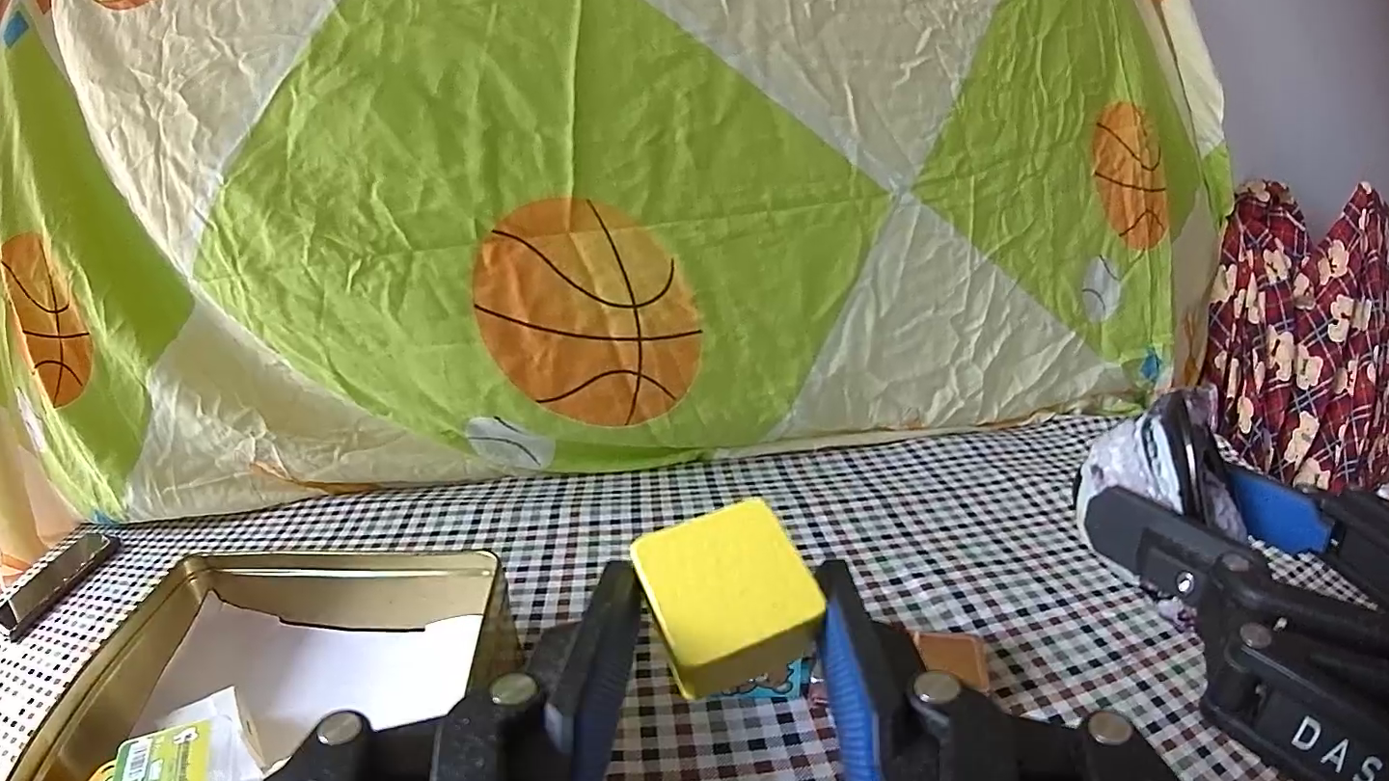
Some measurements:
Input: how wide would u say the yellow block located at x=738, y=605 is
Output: 2.9 cm.
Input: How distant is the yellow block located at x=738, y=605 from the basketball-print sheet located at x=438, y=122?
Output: 35.9 cm.
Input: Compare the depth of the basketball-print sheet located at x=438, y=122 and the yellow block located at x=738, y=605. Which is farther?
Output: The basketball-print sheet.
